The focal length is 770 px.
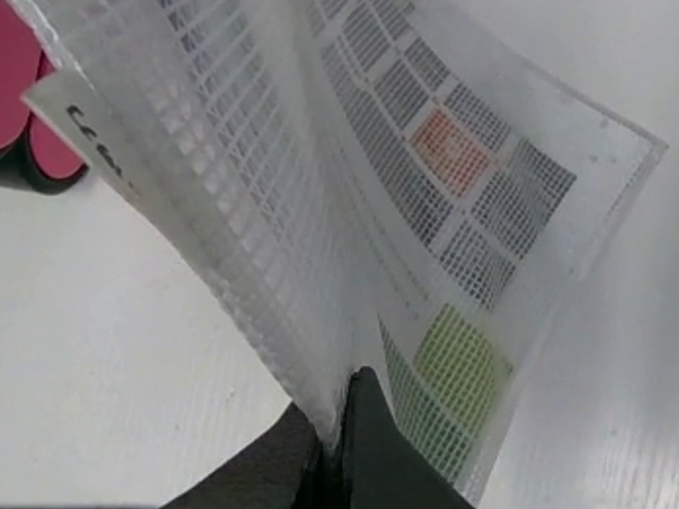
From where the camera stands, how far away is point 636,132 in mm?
357

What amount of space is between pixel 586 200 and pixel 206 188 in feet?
0.932

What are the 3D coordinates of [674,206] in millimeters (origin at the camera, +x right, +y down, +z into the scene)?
(156, -22, 351)

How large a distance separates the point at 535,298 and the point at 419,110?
101 millimetres

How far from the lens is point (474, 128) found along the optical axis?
0.362m

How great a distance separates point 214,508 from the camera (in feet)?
0.266

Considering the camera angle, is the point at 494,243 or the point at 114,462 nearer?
the point at 494,243

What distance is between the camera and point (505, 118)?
1.203 feet

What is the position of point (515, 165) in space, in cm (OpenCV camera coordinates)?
(8.4, -4.2, 36.1)

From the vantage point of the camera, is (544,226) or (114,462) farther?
(114,462)

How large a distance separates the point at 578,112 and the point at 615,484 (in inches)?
6.92

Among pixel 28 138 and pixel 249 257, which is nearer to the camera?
pixel 249 257

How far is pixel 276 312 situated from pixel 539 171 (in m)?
0.272

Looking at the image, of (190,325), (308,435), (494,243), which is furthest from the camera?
(190,325)

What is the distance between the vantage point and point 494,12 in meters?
0.381

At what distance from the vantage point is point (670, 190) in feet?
1.156

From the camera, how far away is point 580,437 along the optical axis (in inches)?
13.71

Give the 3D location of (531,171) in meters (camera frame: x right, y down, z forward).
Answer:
(0.091, -0.039, 0.361)

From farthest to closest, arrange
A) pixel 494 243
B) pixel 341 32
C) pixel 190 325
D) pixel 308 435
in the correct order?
pixel 190 325
pixel 494 243
pixel 341 32
pixel 308 435

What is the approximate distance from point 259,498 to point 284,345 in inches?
1.32

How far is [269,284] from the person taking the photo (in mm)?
115

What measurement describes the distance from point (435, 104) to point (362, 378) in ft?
0.802

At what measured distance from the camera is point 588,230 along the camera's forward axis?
13.96 inches
